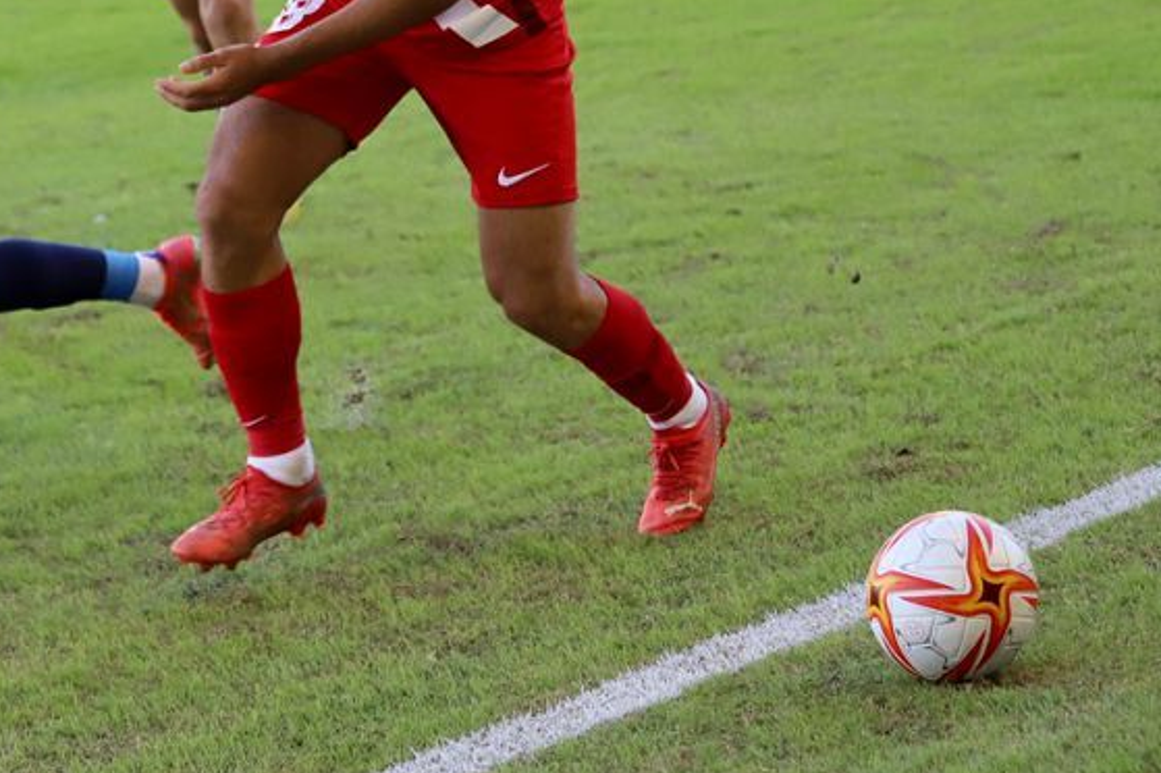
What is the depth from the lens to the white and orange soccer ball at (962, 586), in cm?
423.0
